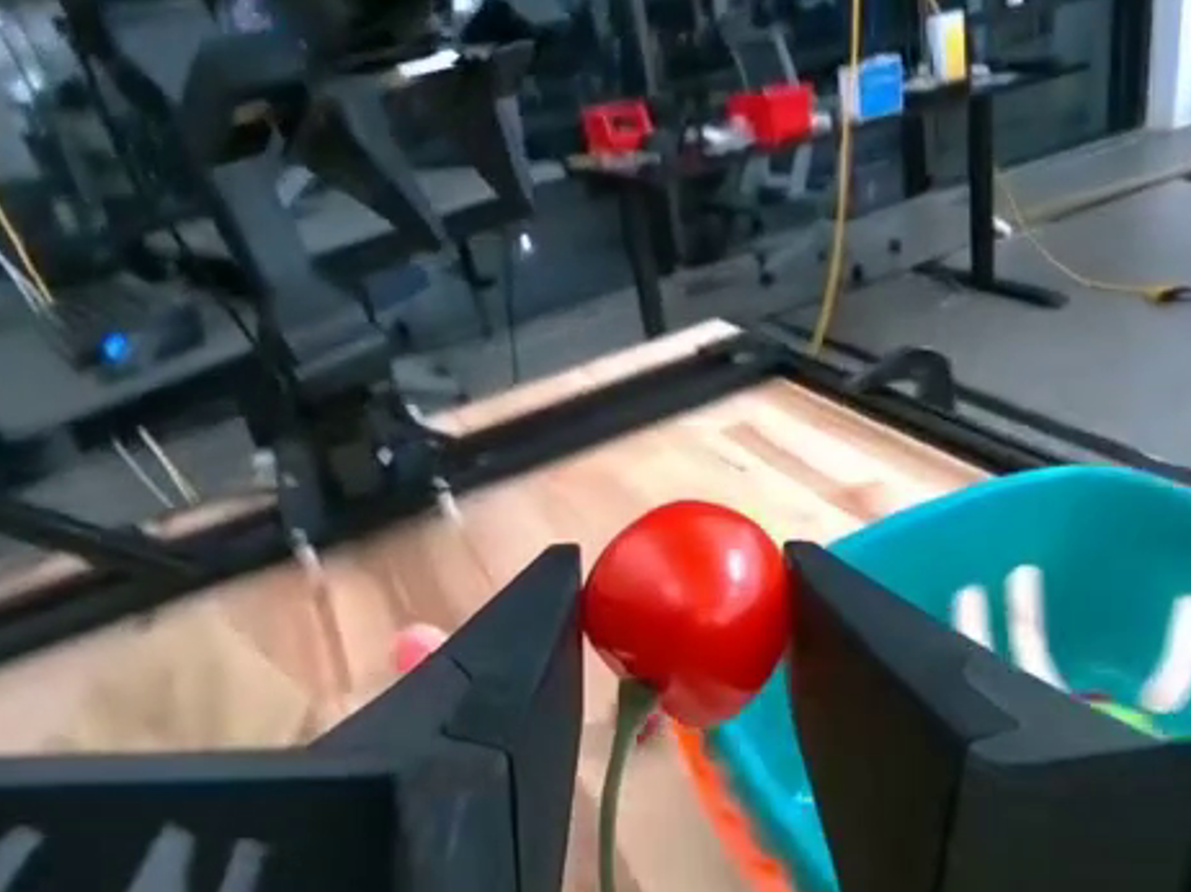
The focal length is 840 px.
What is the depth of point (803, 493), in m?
0.554
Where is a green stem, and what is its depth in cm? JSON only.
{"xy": [638, 697], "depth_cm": 9.8}
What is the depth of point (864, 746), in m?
0.075
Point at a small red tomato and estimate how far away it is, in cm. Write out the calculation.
Pixel: (684, 617)
Endpoints: (614, 541), (772, 666)
Apparent size = sqrt((772 - 614)**2 + (666 - 541)**2) = 201 px
Real size ~ 2.3 cm
Depth = focal length * real size / apparent size = 840 * 2.3 / 201 = 9.6 cm
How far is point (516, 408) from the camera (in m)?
0.774
